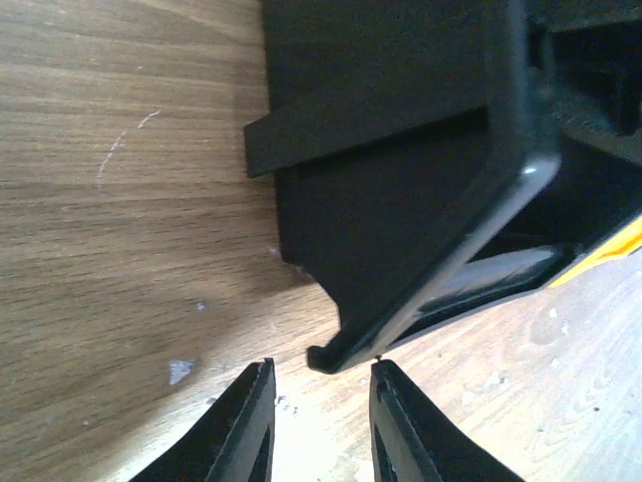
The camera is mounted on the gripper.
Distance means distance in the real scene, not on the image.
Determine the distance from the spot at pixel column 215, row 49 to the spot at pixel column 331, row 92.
1.8 inches.
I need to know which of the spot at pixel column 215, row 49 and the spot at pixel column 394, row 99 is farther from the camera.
The spot at pixel column 215, row 49.
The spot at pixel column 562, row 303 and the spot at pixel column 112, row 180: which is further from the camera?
The spot at pixel column 562, row 303.
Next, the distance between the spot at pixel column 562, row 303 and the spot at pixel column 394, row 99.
9.7 inches.
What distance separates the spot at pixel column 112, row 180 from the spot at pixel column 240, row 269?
1.5 inches.
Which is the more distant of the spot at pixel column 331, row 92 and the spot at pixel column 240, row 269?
The spot at pixel column 240, row 269.
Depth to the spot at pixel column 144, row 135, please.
3.8 inches.
